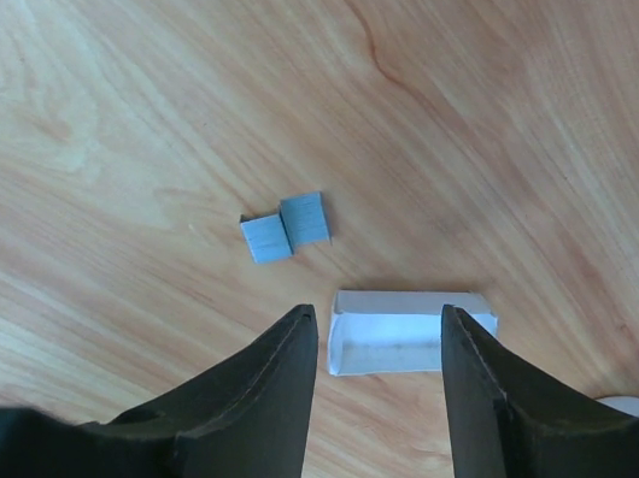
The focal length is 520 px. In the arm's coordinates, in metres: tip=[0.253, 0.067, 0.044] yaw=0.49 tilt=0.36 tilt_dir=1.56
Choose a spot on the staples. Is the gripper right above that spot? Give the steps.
Staples: pixel (287, 225)
Going straight down, the gripper lands at: (345, 256)
Offset right in the picture: about -0.017 m
Offset up in the picture: about 0.016 m
Picture right, in the arm's axes = (cos(yaw), sin(yaw)) = (cos(0.49), sin(0.49)) = (0.882, 0.471)
Picture up, in the arm's axes = (-sin(yaw), cos(yaw)) = (-0.471, 0.882)
Move = offset right * picture right + offset up * picture up = -0.017 * (0.882, 0.471) + 0.016 * (-0.471, 0.882) = (-0.023, 0.006) m
Target = tip + move = (0.253, 0.067) + (-0.023, 0.006) = (0.230, 0.073) m
Distance to move = sqrt((-0.023)^2 + 0.006^2) = 0.024 m
Lined up (within 0.02 m)? 0.024 >= 0.02, so no
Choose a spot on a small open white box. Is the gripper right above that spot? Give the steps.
Small open white box: pixel (410, 332)
Going straight down, the gripper lands at: (345, 256)
Offset right in the picture: about 0.020 m
Offset up in the picture: about -0.028 m
Picture right, in the arm's axes = (cos(yaw), sin(yaw)) = (cos(0.49), sin(0.49)) = (0.882, 0.471)
Picture up, in the arm's axes = (-sin(yaw), cos(yaw)) = (-0.471, 0.882)
Move = offset right * picture right + offset up * picture up = 0.020 * (0.882, 0.471) + (-0.028) * (-0.471, 0.882) = (0.031, -0.015) m
Target = tip + move = (0.253, 0.067) + (0.031, -0.015) = (0.284, 0.052) m
Distance to move = sqrt(0.031^2 + (-0.015)^2) = 0.034 m
Lined up (within 0.02 m)? 0.034 >= 0.02, so no
